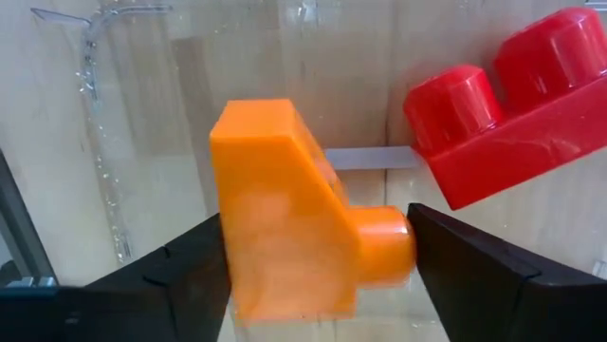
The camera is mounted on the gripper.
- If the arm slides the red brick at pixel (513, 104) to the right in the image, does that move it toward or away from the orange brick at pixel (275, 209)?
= away from
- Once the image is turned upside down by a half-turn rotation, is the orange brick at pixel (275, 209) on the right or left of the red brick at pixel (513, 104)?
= right
